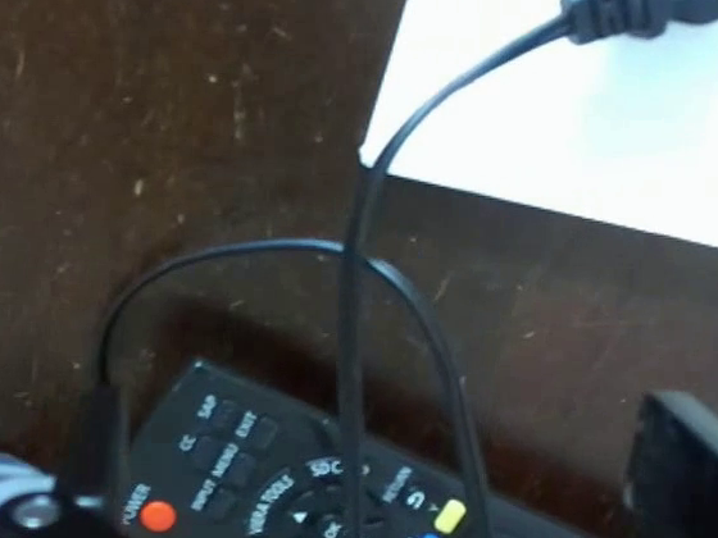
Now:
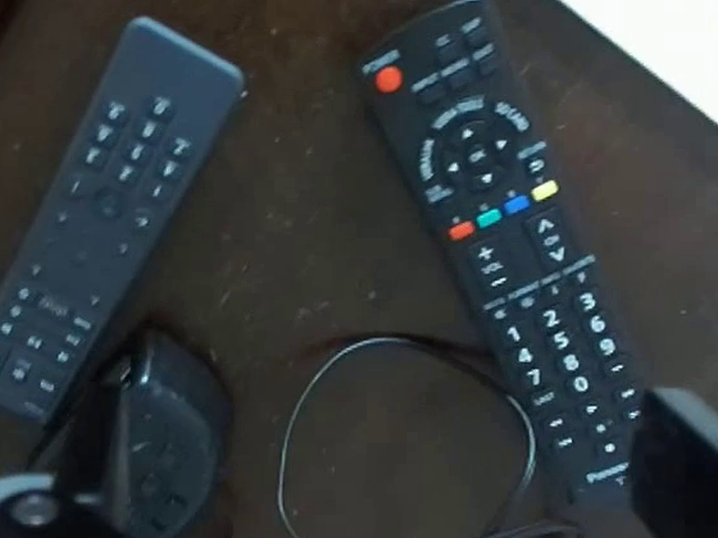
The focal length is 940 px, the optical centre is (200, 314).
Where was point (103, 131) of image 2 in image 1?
out of view
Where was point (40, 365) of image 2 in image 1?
out of view
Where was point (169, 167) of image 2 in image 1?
out of view
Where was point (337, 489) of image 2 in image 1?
out of view
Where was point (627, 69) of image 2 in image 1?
[595, 229]
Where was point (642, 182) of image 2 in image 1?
[684, 359]
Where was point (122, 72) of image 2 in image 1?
out of view
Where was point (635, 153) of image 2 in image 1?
[655, 327]
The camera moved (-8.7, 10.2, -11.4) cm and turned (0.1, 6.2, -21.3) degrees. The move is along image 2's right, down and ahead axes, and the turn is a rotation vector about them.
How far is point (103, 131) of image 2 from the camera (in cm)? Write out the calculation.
Same point in image 1: out of view, so can't triangulate
Depth ≈ 34.1 cm
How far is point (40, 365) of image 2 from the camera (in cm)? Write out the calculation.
Same point in image 1: out of view, so can't triangulate
Depth ≈ 38.9 cm
